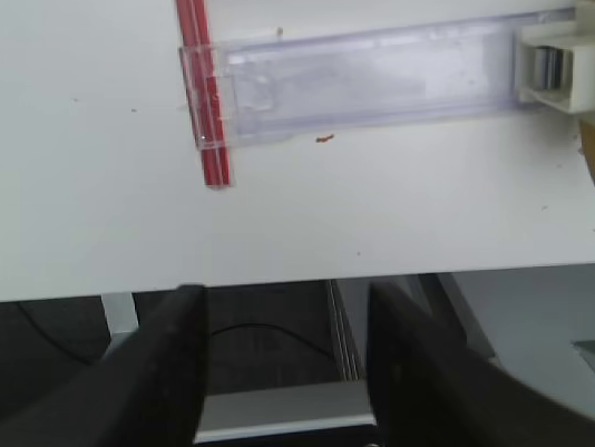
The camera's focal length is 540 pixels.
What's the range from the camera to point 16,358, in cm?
about 114.4 cm
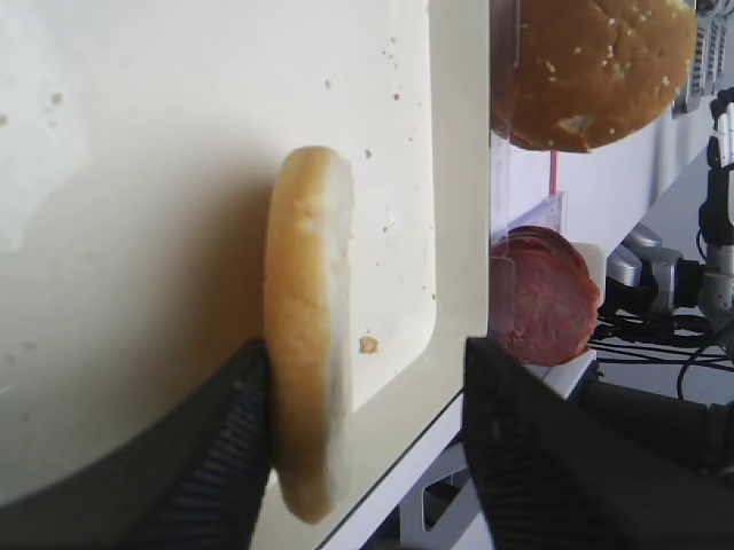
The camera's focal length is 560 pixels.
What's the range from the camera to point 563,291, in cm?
about 27.0 cm
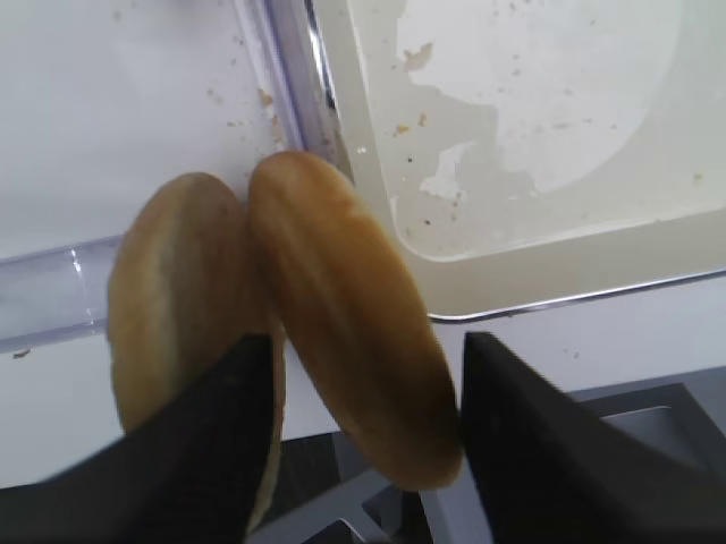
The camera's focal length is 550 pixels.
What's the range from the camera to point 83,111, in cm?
about 17.5 cm
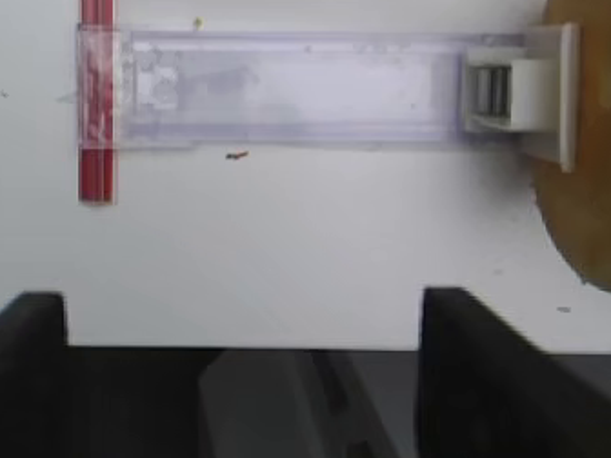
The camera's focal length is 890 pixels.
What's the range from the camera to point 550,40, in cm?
about 25.2 cm
